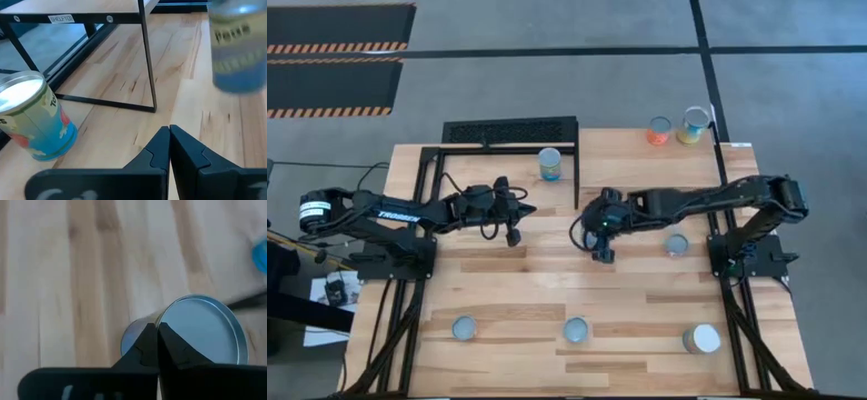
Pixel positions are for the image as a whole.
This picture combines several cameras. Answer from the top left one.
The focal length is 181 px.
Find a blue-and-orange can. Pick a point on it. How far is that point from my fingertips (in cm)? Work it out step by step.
Where the fingertips would meet: at (168, 133), depth ≈ 11.0 cm
Blue-and-orange can: at (24, 120), depth ≈ 18.2 cm
Forward = object depth - fingertip depth = 18.2 - 11.0 = 7.2 cm
Right of the fingertips ≈ -13.9 cm
Down from the fingertips ≈ 0.0 cm
Total distance = √(forward² + right² + down²) = √(7.2² + (-13.9)² + 0.0²) = 15.7 cm
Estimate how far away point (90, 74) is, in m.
0.36
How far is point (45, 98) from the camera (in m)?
0.20
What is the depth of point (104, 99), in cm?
30.9
